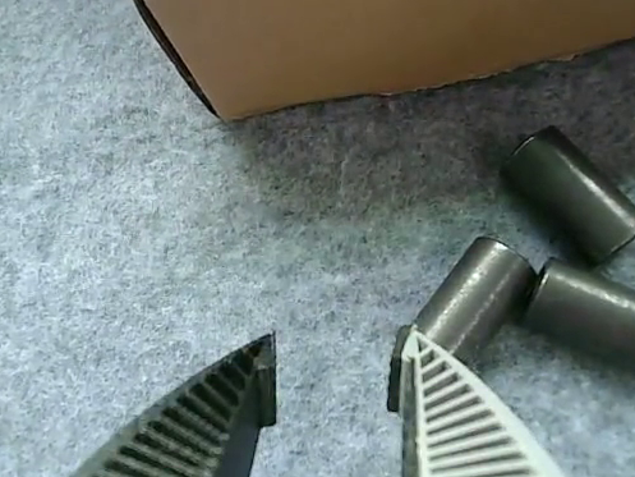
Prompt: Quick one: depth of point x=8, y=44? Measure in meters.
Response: Around 0.181 m

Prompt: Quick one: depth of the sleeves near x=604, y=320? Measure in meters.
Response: Around 0.126 m

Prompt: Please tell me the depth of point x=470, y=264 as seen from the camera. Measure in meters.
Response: Around 0.133 m

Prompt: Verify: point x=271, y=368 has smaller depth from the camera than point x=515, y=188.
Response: Yes

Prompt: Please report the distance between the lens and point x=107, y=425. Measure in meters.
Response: Around 0.143 m

